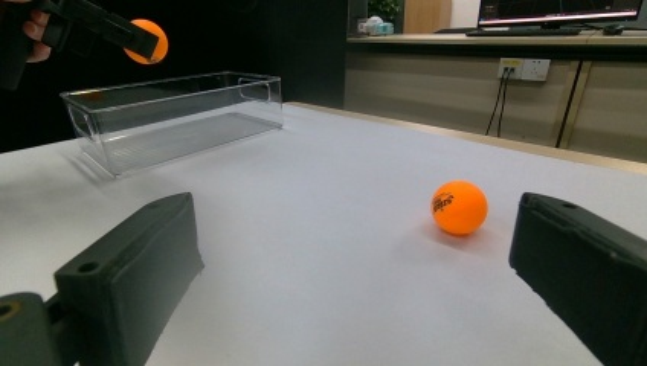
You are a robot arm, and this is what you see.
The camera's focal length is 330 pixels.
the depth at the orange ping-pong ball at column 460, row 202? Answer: That's 23.3 centimetres.
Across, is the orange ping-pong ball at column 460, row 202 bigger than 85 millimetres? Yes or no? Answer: No.
